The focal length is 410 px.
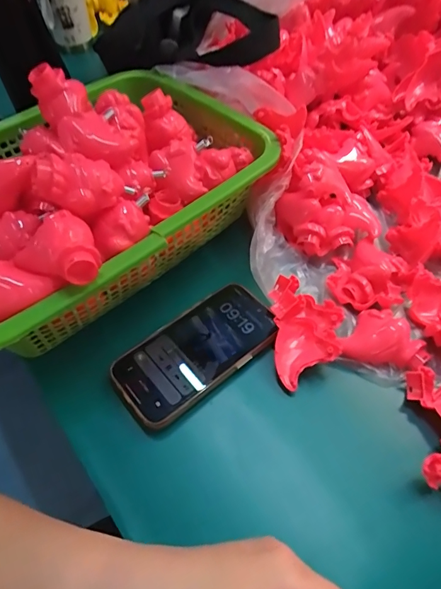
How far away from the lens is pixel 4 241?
13.07 inches

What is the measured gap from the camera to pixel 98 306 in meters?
0.363

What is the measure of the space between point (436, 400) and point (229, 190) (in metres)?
0.244

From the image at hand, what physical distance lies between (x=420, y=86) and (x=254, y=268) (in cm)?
30.9

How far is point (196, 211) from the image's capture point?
354 mm

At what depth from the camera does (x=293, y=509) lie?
30.9 centimetres

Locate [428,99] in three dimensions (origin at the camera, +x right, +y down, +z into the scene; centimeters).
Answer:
(24.2, -22.7, 47.9)

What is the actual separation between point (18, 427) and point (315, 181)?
114.4 centimetres

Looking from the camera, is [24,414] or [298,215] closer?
[298,215]

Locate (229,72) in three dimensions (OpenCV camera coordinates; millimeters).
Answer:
(9, -241, 449)

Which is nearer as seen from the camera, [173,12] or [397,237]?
[397,237]

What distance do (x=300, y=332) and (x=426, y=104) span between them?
32.7cm

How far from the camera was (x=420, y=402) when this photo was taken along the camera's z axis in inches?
12.60

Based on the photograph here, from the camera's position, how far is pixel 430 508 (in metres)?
0.292

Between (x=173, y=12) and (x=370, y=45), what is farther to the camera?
(x=173, y=12)

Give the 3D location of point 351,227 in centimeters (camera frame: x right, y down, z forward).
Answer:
(13.0, -6.6, 41.0)

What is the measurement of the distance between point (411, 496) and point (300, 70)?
43.7cm

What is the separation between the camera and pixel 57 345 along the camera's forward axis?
1.235 feet

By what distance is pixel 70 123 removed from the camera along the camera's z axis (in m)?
0.340

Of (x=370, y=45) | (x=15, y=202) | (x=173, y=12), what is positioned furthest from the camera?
(x=173, y=12)

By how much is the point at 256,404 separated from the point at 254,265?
0.410 ft

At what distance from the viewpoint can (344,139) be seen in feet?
1.496

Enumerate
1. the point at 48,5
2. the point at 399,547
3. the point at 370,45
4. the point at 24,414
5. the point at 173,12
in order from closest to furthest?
the point at 399,547, the point at 370,45, the point at 173,12, the point at 48,5, the point at 24,414
